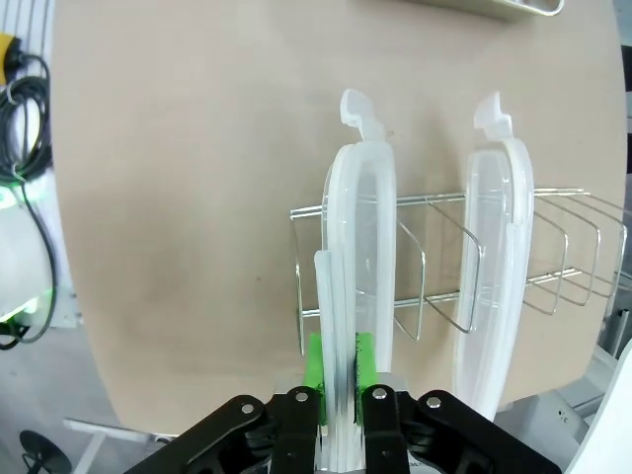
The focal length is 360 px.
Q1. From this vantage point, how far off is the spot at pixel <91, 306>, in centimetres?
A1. 28.7

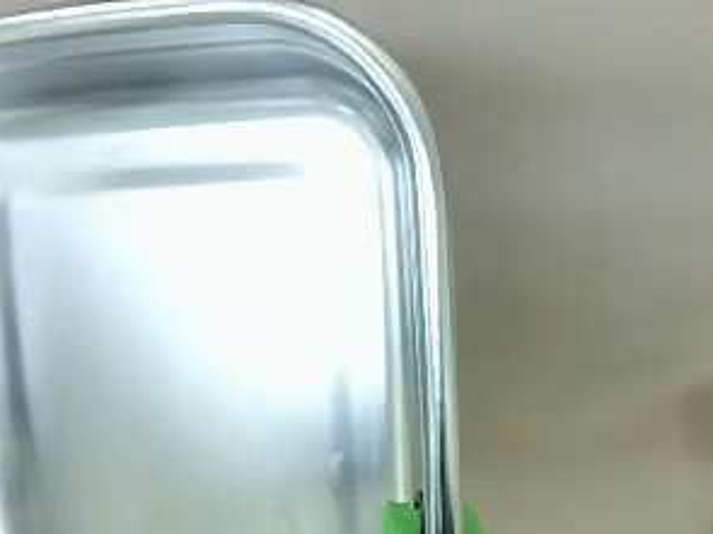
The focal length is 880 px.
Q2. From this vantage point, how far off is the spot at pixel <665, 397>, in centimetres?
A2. 27.6

